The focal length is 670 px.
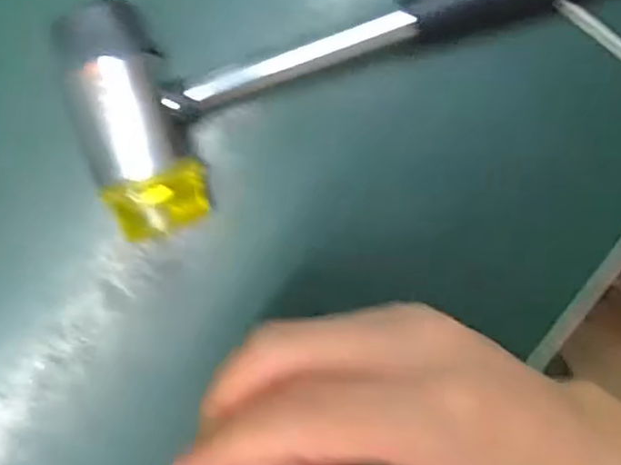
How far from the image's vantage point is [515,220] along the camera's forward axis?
0.27 m

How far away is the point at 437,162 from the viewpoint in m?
0.27

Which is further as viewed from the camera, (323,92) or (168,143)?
(323,92)

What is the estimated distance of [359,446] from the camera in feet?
0.60

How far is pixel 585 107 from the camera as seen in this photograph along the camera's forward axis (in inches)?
10.27

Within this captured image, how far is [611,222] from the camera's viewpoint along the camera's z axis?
265 millimetres

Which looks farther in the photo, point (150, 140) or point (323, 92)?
point (323, 92)

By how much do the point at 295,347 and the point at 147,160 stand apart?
8.0 cm

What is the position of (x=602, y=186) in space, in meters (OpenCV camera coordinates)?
(0.112, -0.018, 0.265)

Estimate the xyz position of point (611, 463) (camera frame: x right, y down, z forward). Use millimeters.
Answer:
(94, 72, 222)

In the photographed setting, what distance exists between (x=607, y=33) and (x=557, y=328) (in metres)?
0.11

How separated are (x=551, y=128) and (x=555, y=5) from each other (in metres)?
0.05

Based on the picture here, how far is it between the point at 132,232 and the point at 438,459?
0.387 feet

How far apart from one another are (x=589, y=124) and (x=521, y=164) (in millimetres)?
29

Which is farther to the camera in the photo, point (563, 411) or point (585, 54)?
point (585, 54)

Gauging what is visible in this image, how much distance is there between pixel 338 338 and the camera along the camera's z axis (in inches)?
7.95

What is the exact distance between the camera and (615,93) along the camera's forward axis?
26.0 centimetres

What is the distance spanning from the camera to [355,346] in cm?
19.8

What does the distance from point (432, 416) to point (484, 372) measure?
0.02m

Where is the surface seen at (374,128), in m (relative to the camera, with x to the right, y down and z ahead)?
(0.024, -0.042, 0.264)

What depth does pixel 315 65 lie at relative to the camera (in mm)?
234
